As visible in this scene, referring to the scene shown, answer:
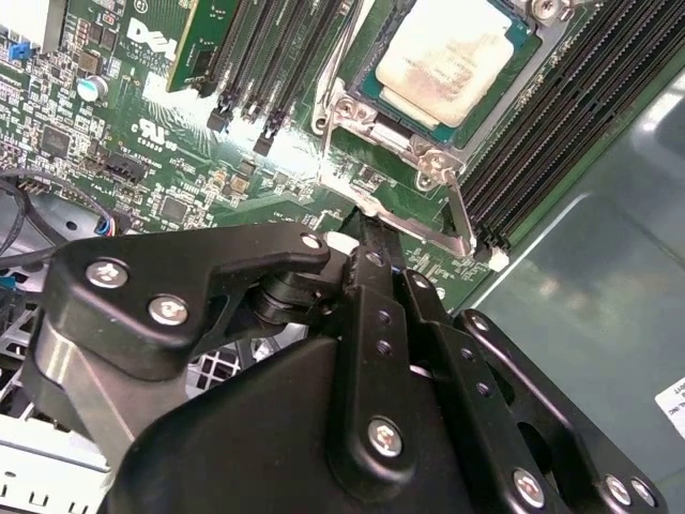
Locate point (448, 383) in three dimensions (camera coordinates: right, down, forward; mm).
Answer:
(22, 26, 85)

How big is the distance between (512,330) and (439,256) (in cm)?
5.2

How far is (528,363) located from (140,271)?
0.308 feet

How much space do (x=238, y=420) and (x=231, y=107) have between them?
0.142 meters

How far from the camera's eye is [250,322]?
10.5 cm

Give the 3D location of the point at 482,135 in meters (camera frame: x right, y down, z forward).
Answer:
(0.063, -0.053, 0.187)

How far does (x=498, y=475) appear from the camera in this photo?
0.064 metres

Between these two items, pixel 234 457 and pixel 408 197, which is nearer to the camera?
pixel 234 457

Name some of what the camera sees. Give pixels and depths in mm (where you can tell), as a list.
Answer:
- locking lever (459,214)
- cpu cover (345,110): 177 mm

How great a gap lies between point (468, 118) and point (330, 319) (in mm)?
120

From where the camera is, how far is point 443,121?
0.177 meters

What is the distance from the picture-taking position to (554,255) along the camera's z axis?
199 millimetres

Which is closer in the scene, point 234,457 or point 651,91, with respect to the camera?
point 234,457

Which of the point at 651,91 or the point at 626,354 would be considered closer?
the point at 626,354

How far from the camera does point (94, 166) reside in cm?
19.8

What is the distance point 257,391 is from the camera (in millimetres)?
67

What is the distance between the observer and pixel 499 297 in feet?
0.731

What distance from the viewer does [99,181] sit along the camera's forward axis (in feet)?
0.664
